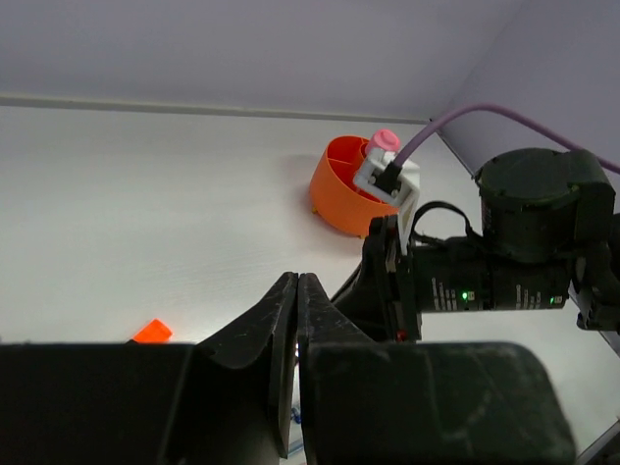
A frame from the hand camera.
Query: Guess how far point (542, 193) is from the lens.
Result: approx. 220 mm
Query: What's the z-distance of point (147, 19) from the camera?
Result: approx. 550 mm
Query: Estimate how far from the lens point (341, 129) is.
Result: approx. 799 mm
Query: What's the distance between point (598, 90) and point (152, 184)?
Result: approx. 804 mm
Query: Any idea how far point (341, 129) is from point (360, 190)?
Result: approx. 273 mm
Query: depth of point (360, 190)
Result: approx. 571 mm
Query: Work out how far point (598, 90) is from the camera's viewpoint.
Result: approx. 710 mm
